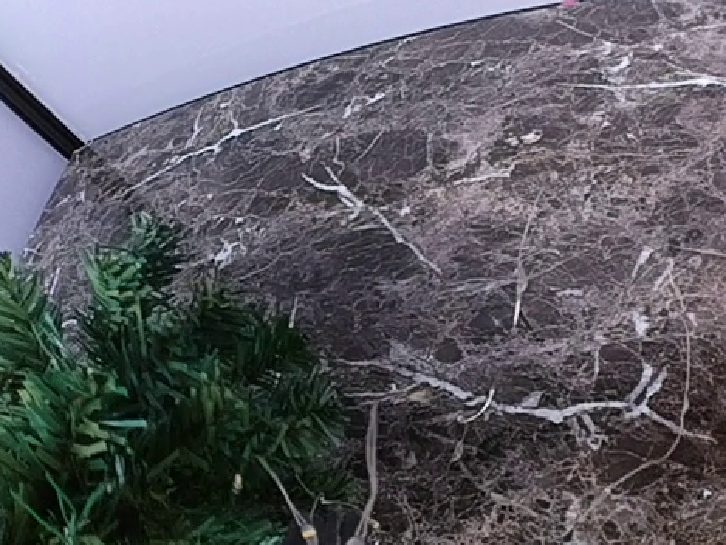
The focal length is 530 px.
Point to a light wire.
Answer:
[370,460]

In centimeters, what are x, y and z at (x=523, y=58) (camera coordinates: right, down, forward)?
(14.0, -18.2, 41.6)

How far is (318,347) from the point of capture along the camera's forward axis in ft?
1.154

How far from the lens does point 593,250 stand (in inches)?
12.02

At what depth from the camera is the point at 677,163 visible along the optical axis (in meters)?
0.308

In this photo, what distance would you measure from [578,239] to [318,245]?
18.9 centimetres

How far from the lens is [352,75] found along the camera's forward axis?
1.650 ft

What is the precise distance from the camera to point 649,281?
28.0 centimetres

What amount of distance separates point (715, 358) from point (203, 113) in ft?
1.846

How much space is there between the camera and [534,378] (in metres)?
0.282

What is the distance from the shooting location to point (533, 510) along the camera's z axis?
9.63 inches

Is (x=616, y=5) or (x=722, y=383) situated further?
(x=616, y=5)

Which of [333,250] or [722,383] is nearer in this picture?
[722,383]

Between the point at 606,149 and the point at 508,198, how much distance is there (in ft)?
0.262

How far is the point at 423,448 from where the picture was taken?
0.287 metres

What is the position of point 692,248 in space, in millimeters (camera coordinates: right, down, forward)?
(198, -14, 277)

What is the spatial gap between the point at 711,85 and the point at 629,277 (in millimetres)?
180

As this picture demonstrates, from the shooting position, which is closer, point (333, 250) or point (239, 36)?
point (333, 250)
